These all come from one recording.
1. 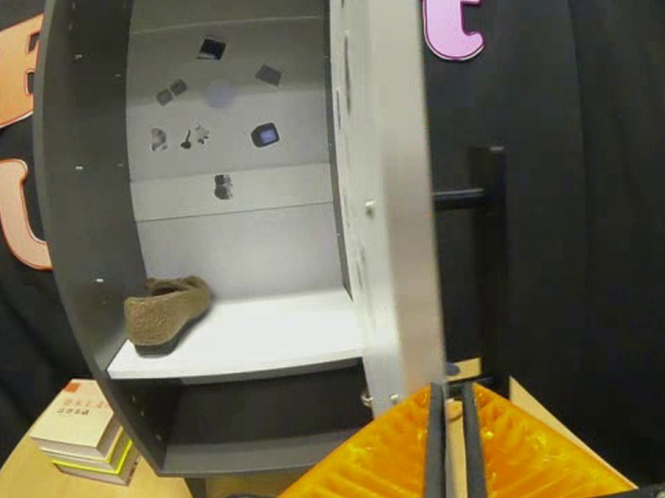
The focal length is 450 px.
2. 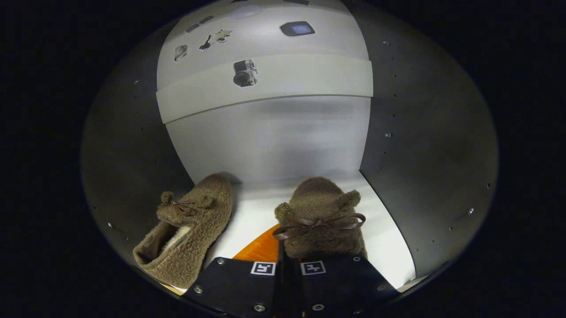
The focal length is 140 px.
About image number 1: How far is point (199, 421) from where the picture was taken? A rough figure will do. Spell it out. Sixty-eight centimetres.
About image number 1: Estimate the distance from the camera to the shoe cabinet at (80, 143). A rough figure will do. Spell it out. Fifty-four centimetres.
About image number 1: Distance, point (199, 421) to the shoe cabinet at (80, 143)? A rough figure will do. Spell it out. Fifty-one centimetres.
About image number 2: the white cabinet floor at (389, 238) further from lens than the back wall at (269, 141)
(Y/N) N.
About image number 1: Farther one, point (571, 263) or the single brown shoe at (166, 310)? Point (571, 263).
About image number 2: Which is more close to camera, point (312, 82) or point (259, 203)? Point (312, 82).
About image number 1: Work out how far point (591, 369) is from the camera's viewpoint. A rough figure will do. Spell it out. One hundred thirty-six centimetres.
